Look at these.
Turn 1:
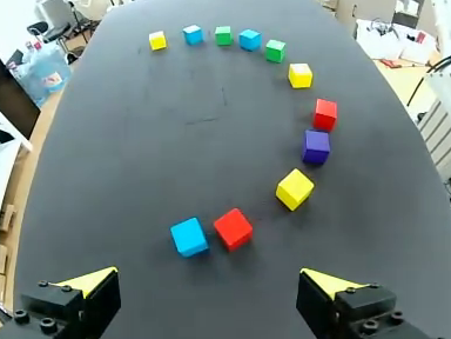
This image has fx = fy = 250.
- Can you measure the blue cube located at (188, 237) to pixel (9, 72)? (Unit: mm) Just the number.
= 2006
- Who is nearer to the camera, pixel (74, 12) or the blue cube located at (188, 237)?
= blue cube located at (188, 237)
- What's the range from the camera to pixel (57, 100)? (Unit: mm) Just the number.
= 1647
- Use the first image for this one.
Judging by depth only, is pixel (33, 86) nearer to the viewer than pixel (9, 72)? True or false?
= false
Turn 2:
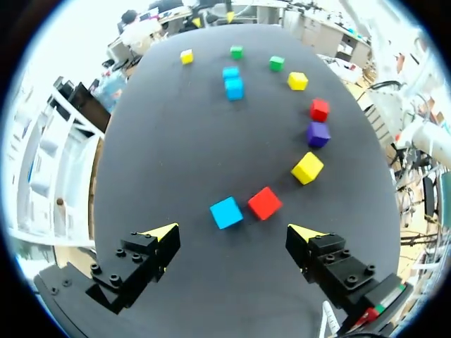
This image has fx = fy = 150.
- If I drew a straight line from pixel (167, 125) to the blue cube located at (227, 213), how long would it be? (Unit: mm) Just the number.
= 200
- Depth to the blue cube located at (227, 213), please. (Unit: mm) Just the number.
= 172
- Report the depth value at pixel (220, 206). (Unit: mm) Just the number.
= 175
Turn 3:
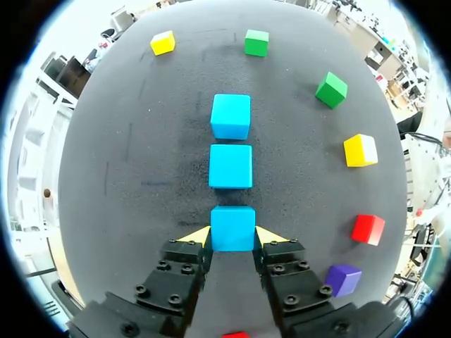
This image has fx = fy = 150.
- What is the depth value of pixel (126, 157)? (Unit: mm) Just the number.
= 134
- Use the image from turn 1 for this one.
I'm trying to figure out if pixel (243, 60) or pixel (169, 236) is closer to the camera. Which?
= pixel (169, 236)
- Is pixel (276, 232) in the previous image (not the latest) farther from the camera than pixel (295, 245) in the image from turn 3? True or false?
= true
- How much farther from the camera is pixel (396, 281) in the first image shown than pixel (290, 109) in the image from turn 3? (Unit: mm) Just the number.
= 82
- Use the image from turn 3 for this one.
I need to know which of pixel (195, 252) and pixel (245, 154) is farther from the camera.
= pixel (245, 154)
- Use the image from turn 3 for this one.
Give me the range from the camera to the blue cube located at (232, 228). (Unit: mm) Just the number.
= 93
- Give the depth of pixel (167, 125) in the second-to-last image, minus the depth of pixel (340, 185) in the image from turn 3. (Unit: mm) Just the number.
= 126
